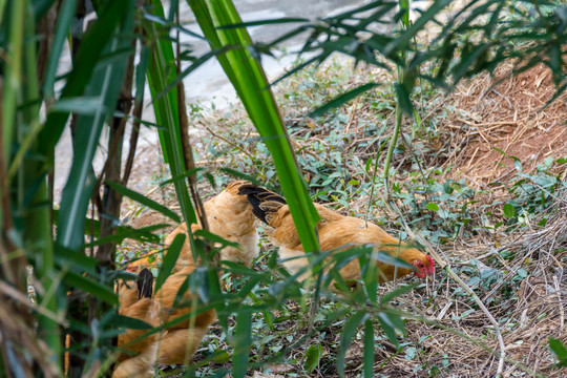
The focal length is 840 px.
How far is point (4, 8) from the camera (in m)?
0.813
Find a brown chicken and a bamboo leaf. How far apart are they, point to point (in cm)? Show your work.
Brown chicken: at (333, 236), depth ≈ 197.7 cm
Bamboo leaf: at (342, 99), depth ≈ 98.4 cm
Difference across the image ≈ 22.2 cm
Depth difference = 197.7 - 98.4 = 99.3 cm
Total distance = sqrt(difference across the image^2 + depth difference^2) = sqrt(22.2^2 + 99.3^2) = 101.8 cm
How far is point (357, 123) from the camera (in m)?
2.564
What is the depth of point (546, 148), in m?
2.206
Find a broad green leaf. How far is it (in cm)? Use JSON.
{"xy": [144, 201], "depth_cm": 101.7}
